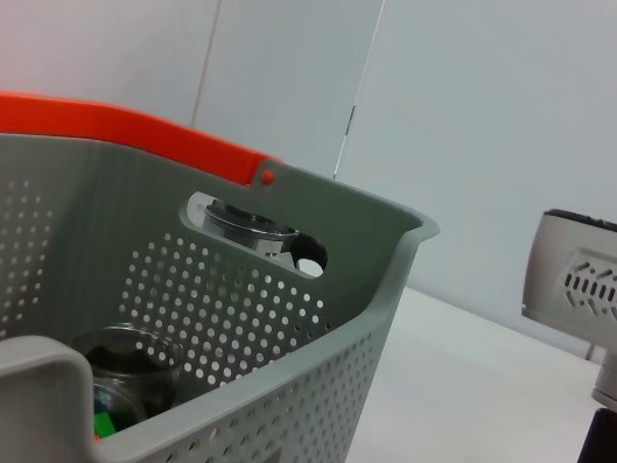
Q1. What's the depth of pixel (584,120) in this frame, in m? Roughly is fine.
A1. 0.83 metres

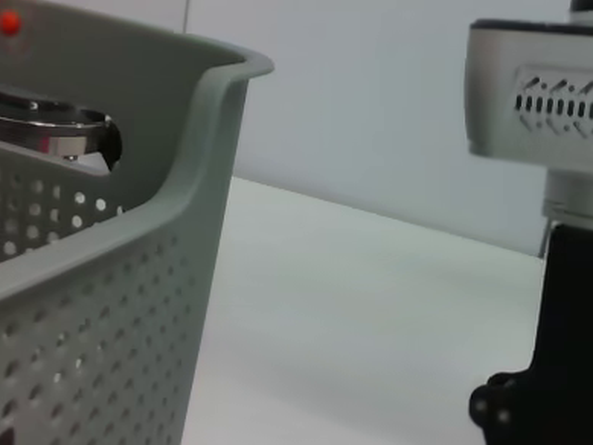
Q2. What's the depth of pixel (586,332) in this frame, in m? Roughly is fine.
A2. 0.31 metres

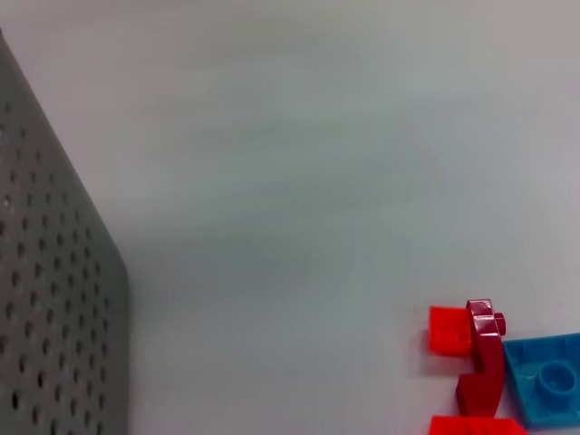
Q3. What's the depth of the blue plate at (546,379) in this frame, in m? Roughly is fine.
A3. 0.21 metres

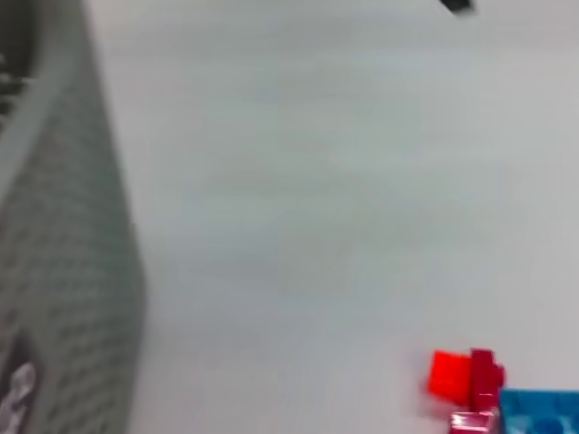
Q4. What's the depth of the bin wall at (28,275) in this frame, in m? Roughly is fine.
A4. 0.18 metres

